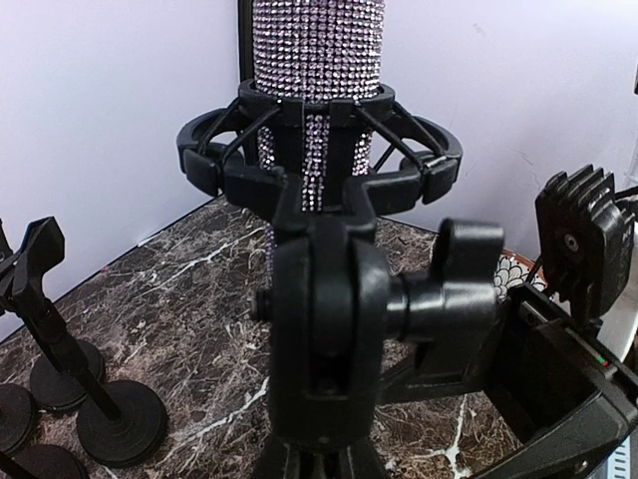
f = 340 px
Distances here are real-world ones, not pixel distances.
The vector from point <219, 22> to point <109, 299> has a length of 0.60 m.
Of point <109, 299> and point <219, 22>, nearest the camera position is point <109, 299>.
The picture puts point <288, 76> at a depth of 0.09 m.
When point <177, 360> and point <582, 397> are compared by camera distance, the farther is point <177, 360>.
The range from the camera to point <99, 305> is 0.45 m.
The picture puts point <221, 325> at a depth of 0.44 m.
